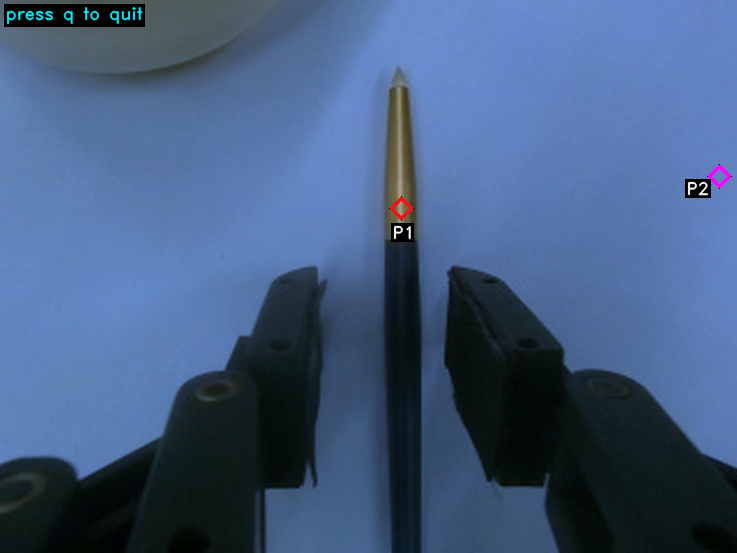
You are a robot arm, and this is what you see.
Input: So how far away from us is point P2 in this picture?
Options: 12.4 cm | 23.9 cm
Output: 12.4 cm
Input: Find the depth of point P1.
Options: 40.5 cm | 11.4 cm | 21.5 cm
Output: 11.4 cm
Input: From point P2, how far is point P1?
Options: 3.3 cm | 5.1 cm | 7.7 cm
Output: 7.7 cm
